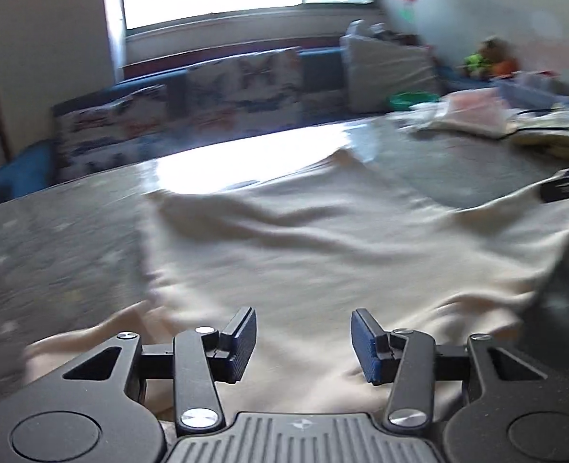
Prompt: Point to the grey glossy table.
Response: (38, 257)

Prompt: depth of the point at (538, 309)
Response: Around 0.208 m.

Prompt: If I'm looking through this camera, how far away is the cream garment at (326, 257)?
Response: Around 0.296 m.

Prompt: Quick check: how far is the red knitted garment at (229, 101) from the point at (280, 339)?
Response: Not in view.

